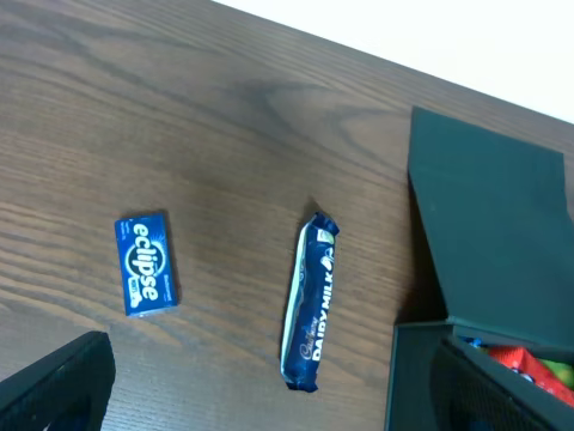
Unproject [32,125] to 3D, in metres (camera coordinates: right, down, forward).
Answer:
(-0.226, -0.080, 0.332)

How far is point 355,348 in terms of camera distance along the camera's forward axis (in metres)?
0.349

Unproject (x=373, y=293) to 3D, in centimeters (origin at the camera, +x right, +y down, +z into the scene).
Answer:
(8.0, 7.3, 36.8)

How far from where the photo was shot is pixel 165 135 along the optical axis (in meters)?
0.360

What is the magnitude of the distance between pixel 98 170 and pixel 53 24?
0.526 ft

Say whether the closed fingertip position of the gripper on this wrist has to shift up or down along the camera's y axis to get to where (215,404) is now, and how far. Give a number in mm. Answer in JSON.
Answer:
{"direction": "down", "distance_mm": 117}

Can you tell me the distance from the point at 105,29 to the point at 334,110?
0.805ft

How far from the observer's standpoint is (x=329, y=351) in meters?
0.342

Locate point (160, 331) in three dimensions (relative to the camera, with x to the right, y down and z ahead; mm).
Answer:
(-103, 94, 311)

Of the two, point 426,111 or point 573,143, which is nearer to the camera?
point 426,111

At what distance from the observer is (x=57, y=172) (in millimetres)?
326

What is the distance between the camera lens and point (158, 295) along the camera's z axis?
297 millimetres

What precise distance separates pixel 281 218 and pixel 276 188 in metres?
0.030

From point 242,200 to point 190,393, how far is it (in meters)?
0.169

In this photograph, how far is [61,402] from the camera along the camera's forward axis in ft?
0.236

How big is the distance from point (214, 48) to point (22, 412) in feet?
1.310

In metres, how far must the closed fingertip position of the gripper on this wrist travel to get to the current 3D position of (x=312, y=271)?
0.241

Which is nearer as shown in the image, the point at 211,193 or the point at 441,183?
the point at 211,193

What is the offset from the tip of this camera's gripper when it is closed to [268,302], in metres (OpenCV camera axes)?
(-0.011, 0.042, 0.245)

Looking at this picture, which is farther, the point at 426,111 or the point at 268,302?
the point at 426,111

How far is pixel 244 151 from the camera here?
376mm

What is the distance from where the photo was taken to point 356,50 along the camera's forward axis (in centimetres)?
44.8

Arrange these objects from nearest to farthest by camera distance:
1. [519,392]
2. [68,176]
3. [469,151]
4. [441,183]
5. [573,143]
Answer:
[519,392] → [68,176] → [441,183] → [469,151] → [573,143]

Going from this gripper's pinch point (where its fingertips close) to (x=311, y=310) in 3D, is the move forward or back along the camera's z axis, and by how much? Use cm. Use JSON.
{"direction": "forward", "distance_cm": 22.7}

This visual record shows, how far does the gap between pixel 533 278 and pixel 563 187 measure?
7.11 inches

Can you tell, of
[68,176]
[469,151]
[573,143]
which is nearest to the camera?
[68,176]

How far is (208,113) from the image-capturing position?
37.8cm
